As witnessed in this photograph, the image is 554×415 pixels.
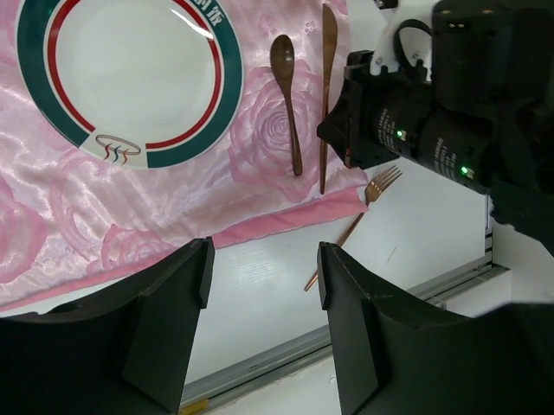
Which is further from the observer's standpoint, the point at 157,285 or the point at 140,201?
the point at 140,201

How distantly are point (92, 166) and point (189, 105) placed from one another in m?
0.114

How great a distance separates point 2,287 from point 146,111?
0.694ft

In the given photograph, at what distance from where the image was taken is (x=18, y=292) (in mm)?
314

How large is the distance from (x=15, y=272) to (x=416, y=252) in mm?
530

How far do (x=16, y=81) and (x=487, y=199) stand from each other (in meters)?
0.695

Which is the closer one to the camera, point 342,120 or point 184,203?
point 342,120

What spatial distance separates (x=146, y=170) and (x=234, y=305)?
0.641ft

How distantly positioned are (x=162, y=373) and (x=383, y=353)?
0.066m

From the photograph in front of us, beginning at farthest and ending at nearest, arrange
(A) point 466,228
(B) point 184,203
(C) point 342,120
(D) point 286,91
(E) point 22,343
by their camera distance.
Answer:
(A) point 466,228 > (D) point 286,91 > (B) point 184,203 > (C) point 342,120 > (E) point 22,343

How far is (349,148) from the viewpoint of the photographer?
1.008 feet

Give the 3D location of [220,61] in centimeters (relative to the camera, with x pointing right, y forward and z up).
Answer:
(-6.0, 36.0, 15.9)

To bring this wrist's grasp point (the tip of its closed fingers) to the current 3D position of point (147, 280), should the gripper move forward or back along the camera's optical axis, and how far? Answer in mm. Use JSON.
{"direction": "back", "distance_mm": 52}

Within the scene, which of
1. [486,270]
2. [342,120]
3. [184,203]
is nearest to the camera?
[342,120]

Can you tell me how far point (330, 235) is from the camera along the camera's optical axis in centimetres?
47.3

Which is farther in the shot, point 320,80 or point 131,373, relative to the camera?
point 320,80

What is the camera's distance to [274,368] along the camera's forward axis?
47.0cm

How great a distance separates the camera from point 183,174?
36.6cm

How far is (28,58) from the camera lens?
0.956ft

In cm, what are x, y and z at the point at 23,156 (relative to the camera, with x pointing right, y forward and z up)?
(-22.8, 30.3, 4.8)

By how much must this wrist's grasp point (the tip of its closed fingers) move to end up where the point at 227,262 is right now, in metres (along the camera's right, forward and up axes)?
(-0.054, 0.263, -0.046)

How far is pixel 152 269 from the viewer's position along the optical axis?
108mm

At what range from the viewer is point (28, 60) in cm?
29.2

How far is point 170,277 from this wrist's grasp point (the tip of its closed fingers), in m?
0.053

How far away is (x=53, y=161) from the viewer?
0.313m

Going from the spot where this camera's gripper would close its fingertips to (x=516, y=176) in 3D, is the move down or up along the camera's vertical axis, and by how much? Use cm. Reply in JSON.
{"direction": "up", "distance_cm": 3.5}

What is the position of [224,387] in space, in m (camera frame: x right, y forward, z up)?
(-0.068, 0.441, -0.232)
